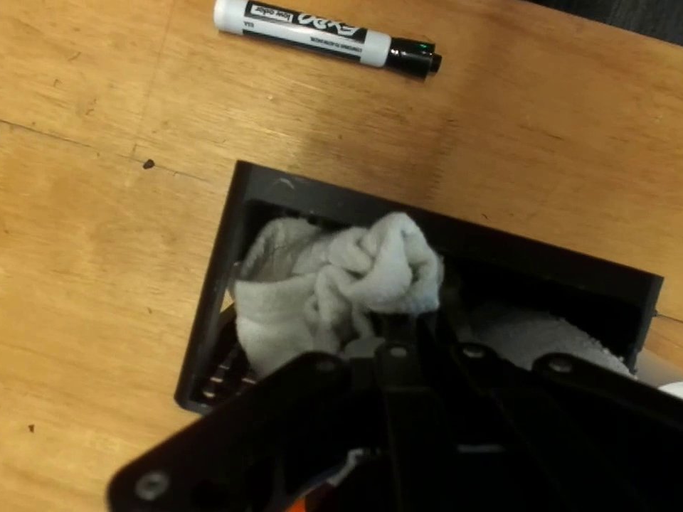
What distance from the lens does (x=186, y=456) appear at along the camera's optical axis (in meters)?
0.089

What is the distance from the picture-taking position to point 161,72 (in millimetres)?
283

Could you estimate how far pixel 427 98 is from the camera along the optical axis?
0.291 metres

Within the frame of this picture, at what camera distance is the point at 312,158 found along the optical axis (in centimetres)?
28.9

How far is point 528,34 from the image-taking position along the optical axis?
29.2 centimetres

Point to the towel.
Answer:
[280, 312]

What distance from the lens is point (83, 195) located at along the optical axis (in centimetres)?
28.3

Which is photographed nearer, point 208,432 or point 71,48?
point 208,432

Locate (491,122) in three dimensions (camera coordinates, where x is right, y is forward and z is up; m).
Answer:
(0.082, 0.293, 0.073)

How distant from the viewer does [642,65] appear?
295mm

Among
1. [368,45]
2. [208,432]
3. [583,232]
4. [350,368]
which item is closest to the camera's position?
[208,432]

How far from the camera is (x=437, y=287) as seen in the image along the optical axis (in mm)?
159

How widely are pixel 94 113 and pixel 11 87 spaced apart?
4.8cm

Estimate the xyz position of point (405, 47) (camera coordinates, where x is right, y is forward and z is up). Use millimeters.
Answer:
(33, 275, 109)

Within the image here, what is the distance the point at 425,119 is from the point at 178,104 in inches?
5.36

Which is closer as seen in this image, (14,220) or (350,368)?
(350,368)

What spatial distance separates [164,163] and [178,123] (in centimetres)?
2.3

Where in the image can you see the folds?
(395, 270)
